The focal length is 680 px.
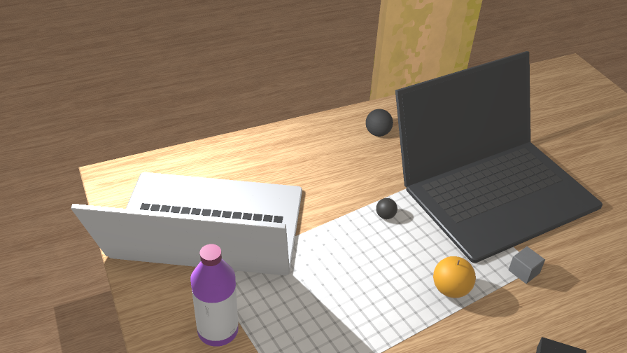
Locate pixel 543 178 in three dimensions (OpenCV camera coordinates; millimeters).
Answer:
(457, 5, 1355)

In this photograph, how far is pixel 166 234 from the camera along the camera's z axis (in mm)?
1052

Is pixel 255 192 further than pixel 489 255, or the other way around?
pixel 255 192

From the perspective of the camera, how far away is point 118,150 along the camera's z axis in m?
2.520

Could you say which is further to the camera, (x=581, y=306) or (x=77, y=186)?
(x=77, y=186)

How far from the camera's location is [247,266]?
1145 millimetres

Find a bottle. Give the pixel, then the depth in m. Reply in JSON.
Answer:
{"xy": [215, 298], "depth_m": 0.977}

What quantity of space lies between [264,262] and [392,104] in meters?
0.581

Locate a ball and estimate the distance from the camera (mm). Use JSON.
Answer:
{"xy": [379, 122], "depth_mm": 1416}

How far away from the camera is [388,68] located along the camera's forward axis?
259.0 cm

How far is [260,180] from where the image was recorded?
134.1 cm

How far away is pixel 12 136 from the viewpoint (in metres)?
2.553

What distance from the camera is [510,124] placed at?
1402 mm

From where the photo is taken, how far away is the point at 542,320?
1118 mm

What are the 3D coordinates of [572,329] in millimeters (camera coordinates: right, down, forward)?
(421, 248, 1107)

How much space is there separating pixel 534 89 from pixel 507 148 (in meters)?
0.270

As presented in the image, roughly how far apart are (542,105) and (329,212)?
2.017 ft

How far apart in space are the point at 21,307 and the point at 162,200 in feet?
3.203

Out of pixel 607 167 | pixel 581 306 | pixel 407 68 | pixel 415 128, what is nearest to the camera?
pixel 581 306

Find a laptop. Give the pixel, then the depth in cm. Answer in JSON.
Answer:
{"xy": [197, 232], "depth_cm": 103.1}

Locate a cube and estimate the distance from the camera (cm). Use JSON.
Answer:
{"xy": [526, 265], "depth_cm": 115.2}
